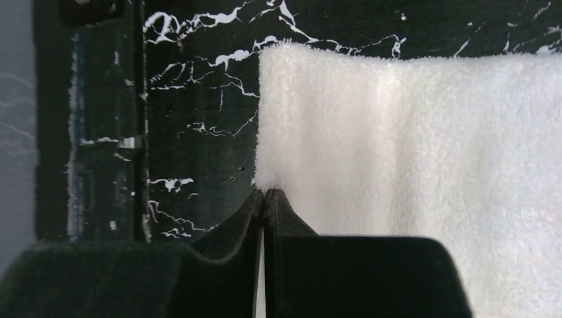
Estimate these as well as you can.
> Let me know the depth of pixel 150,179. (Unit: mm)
Roughly 243 millimeters
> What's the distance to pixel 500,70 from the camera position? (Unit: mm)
Roughly 163 millimeters
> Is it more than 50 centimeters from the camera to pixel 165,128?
No
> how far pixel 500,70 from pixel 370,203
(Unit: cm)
Roughly 10.6 centimeters
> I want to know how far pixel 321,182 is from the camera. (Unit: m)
Roughly 0.172 meters
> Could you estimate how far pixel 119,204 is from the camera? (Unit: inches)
Roughly 9.9 inches
